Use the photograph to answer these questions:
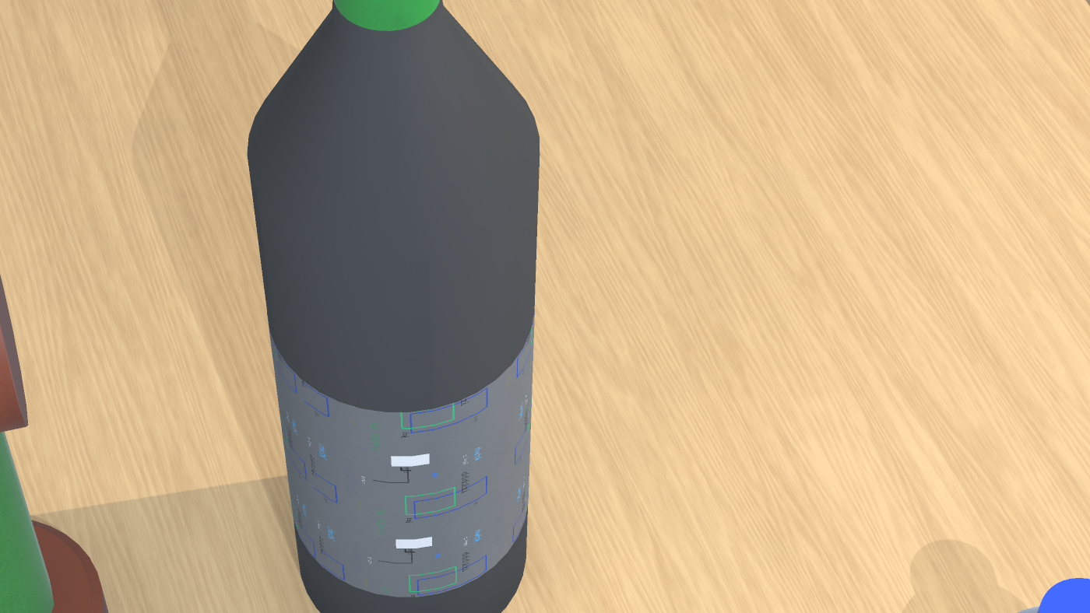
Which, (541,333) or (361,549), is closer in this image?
(361,549)

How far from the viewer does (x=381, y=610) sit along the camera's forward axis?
0.778m

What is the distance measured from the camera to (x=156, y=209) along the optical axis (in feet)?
3.054

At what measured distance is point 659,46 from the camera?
100.0cm

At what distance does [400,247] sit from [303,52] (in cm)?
6.4

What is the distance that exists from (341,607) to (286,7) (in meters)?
0.338

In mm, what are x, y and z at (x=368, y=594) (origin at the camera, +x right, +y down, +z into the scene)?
(-64, 104, 772)

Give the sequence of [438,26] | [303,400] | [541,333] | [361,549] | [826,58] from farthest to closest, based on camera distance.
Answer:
[826,58], [541,333], [361,549], [303,400], [438,26]

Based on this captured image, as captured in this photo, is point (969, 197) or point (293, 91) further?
point (969, 197)

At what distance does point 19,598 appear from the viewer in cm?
73.6

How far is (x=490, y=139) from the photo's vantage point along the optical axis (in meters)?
0.619

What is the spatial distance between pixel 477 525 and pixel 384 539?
33mm

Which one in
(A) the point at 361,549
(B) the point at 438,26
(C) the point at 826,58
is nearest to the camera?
(B) the point at 438,26

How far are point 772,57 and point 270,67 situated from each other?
23.3cm

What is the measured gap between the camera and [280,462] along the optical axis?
851mm

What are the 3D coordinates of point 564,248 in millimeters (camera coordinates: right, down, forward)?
(8, -25, 923)

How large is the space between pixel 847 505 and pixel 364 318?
27.8 cm

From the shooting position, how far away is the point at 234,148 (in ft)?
3.130

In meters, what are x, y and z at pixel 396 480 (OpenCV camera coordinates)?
(-0.049, 0.058, 0.709)

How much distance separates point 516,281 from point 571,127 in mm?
316

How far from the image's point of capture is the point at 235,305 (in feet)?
2.951

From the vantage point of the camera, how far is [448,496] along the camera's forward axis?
0.723 meters

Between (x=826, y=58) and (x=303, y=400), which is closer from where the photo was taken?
(x=303, y=400)
